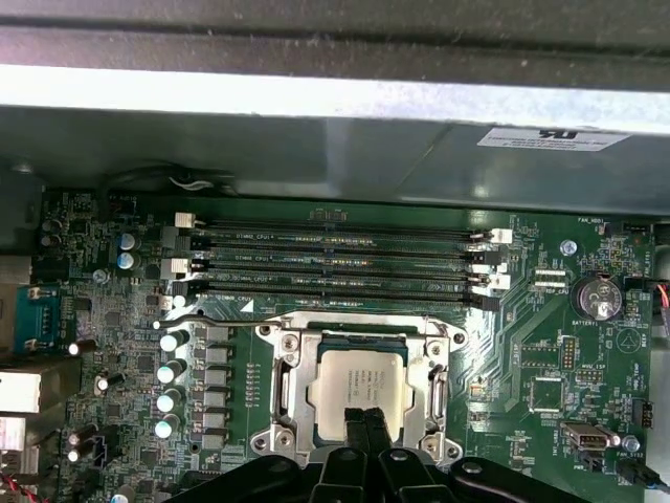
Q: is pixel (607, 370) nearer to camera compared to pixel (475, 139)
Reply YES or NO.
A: NO
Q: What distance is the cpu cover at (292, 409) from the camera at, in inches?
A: about 7.6in
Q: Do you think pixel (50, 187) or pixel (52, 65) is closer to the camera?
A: pixel (52, 65)
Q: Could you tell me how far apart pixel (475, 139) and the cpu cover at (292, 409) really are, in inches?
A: about 5.8in
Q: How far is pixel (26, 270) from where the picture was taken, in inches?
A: about 7.0in
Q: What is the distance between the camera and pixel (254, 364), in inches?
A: about 7.9in
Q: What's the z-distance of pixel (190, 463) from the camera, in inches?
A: about 7.9in
